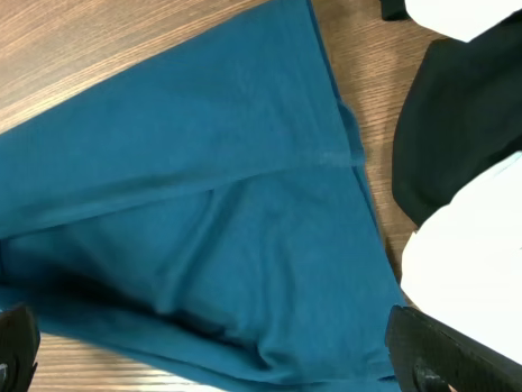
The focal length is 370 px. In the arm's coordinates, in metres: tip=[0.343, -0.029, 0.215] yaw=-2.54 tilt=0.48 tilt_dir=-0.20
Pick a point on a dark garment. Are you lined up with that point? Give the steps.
Dark garment: pixel (496, 89)
Going straight down, the gripper lands at: (314, 208)
Gap right in the image ≈ 0.111 m
Gap up in the image ≈ 0.084 m
Image right, in the arm's axes = (cos(yaw), sin(yaw)) = (cos(-2.54), sin(-2.54)) = (-0.824, -0.566)
Image up, in the arm's axes = (-sin(yaw), cos(yaw)) = (0.566, -0.824)
Move = gap right × image right + gap up × image up = 0.111 × (-0.824, -0.566) + 0.084 × (0.566, -0.824) = (-0.044, -0.132) m
Goal = tip + move = (0.343, -0.029) + (-0.044, -0.132) = (0.299, -0.161) m
Distance to move = √((-0.044)² + (-0.132)²) = 0.139 m
Lined up (within 0.02 m)? 0.139 ≥ 0.02, so no
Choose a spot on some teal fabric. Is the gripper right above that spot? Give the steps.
Teal fabric: pixel (159, 213)
Going straight down, the gripper lands at: (314, 208)
Gap right in the image ≈ -0.149 m
Gap up in the image ≈ -0.013 m
Image right, in the arm's axes = (cos(yaw), sin(yaw)) = (cos(-2.54), sin(-2.54)) = (-0.824, -0.566)
Image up, in the arm's axes = (-sin(yaw), cos(yaw)) = (0.566, -0.824)
Move = gap right × image right + gap up × image up = -0.149 × (-0.824, -0.566) + (-0.013) × (0.566, -0.824) = (0.115, 0.095) m
Goal = tip + move = (0.343, -0.029) + (0.115, 0.095) = (0.458, 0.066) m
Distance to move = √(0.115² + 0.095²) = 0.149 m
Lined up (within 0.02 m)? 0.149 ≥ 0.02, so no
